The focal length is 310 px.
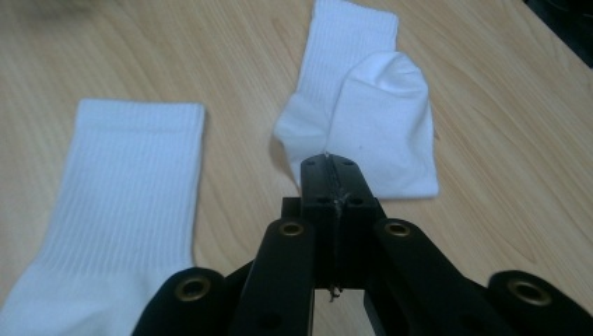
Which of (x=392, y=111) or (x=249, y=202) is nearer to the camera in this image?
(x=249, y=202)

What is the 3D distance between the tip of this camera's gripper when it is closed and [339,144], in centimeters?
8.0

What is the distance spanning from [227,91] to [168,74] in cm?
4.0

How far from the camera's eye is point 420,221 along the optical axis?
0.190m

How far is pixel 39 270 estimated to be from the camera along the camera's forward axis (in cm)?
14.4

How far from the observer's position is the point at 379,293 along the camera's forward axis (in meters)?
0.072

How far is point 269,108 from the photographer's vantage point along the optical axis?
20.4 centimetres

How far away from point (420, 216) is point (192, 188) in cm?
14.0

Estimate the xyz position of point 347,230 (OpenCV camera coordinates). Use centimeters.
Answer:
(1.3, 1.6, 7.8)

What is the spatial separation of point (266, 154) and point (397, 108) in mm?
91

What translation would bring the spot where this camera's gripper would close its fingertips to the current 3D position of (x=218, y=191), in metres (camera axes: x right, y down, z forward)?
(-0.054, 0.007, 0.064)

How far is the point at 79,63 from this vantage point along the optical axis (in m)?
0.193

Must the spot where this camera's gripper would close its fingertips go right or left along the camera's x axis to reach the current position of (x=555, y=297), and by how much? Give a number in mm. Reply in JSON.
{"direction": "right", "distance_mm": 37}

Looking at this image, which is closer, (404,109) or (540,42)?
(404,109)

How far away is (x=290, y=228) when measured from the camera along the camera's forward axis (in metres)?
0.074

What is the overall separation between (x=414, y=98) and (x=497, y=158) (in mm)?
80

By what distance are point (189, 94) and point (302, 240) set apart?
0.161 m

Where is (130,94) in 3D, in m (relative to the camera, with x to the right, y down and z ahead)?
(-0.104, -0.046, 0.191)

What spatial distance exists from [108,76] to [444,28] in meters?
0.269

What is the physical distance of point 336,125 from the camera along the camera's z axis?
0.633 ft

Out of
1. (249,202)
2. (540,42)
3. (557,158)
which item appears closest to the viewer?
(249,202)

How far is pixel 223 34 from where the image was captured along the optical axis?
0.728 feet

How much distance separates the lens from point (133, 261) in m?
0.152

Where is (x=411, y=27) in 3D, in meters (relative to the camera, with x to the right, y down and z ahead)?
(0.100, -0.121, 0.260)

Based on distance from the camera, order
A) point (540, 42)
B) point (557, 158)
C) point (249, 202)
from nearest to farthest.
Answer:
point (249, 202)
point (557, 158)
point (540, 42)

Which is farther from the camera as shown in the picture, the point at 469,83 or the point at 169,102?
the point at 469,83

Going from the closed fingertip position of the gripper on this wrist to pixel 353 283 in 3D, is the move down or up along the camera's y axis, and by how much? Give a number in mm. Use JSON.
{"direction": "down", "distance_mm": 24}
